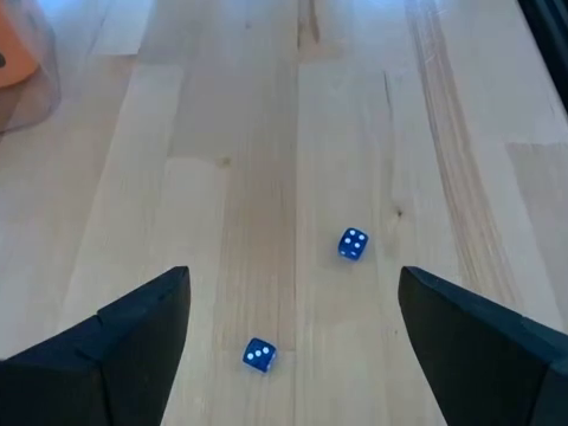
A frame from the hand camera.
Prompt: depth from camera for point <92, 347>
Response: ~2.4 inches

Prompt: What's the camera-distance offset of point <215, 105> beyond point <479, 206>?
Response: ~1.8 inches

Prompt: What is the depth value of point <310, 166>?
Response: ~10.5 inches

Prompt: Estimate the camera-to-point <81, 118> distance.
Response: ~11.6 inches

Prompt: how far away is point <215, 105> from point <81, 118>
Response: ~4.3 inches

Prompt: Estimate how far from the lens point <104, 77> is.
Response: ~12.4 inches

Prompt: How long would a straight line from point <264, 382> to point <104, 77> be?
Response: ~10.8 inches

